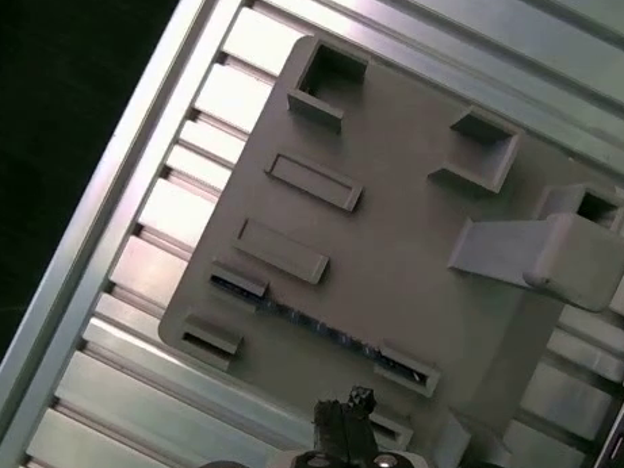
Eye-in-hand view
- Measure how far the point at (207, 382) and the point at (444, 267) are from each other. Give it in centimeters. Number only.
= 16.1
- Q: distance between the point at (91, 395) and the point at (540, 139) (centimeters)? Number only.
= 32.2
- How far back from the lens is the point at (540, 139) (centimeters)? Number only.
= 33.3
- How far away from the viewer does the point at (211, 291) sit (centimeters)? Number only.
= 30.2
